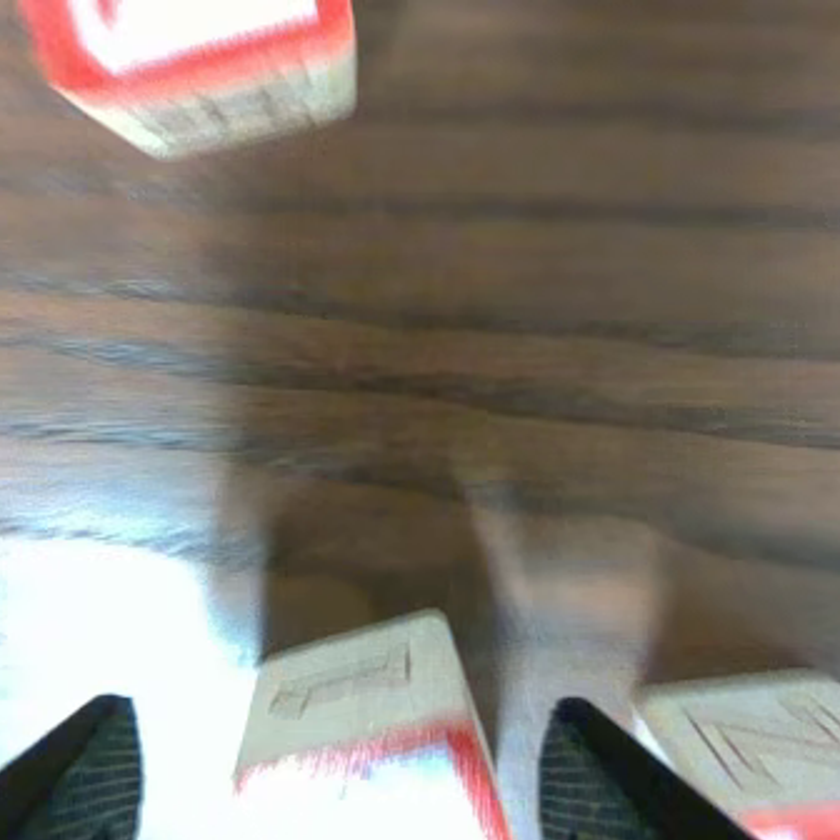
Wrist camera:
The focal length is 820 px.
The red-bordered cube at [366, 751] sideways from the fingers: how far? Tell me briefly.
For the red-bordered cube at [366, 751]: 5 millimeters to the right.
